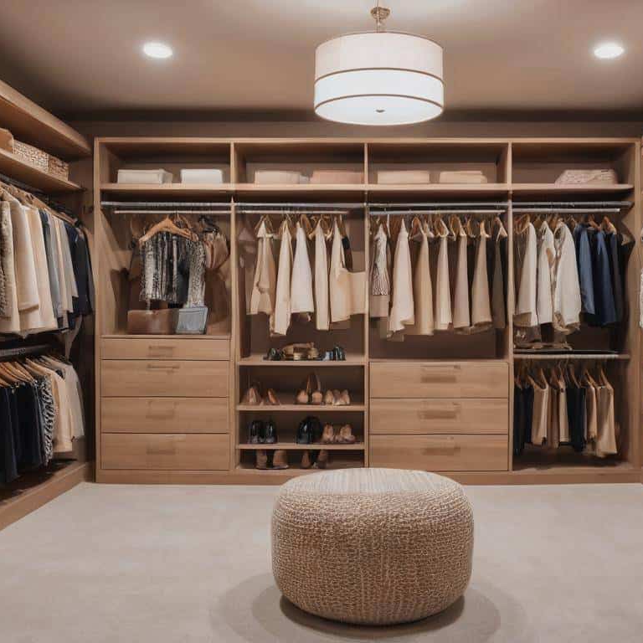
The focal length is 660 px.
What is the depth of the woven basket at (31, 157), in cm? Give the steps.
Edge pixels: (12, 146), (49, 164)
True size ≈ 24.0 cm
Size in the image = √((49 - 12)² + (164 - 146)²) = 41 px
Depth = focal length · true size / size in the image = 660 · 24.0 / 41 = 386.3 cm
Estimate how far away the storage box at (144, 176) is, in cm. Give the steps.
Edge pixels: (116, 177), (173, 177)
True size ≈ 37.5 cm
Size in the image = 173 - 116 = 57 px
Depth = focal length · true size / size in the image = 660 · 37.5 / 57 = 434.2 cm
